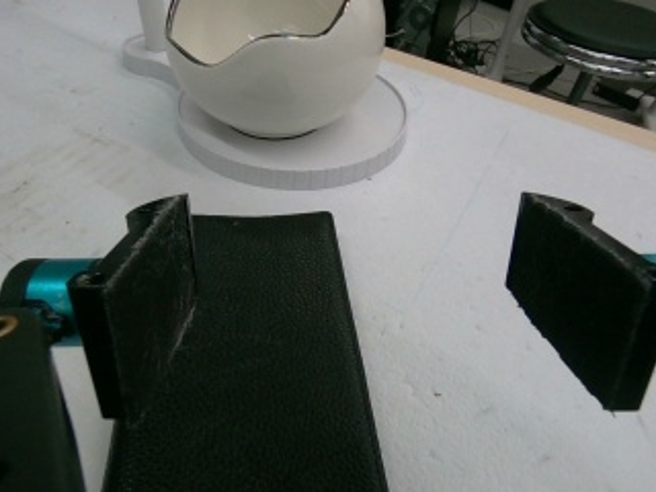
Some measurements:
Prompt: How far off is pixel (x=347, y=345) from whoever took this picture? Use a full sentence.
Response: From the look of it, pixel (x=347, y=345) is 187 millimeters from the camera.

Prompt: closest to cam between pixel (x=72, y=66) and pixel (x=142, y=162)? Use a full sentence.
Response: Between pixel (x=72, y=66) and pixel (x=142, y=162), the lens is nearest to pixel (x=142, y=162).

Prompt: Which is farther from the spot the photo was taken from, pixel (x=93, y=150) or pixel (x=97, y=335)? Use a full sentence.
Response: Seen from the camera, of pixel (x=93, y=150) and pixel (x=97, y=335) the further one is pixel (x=93, y=150).

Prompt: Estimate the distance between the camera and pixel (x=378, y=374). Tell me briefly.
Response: The camera depth at pixel (x=378, y=374) is 197 millimeters.

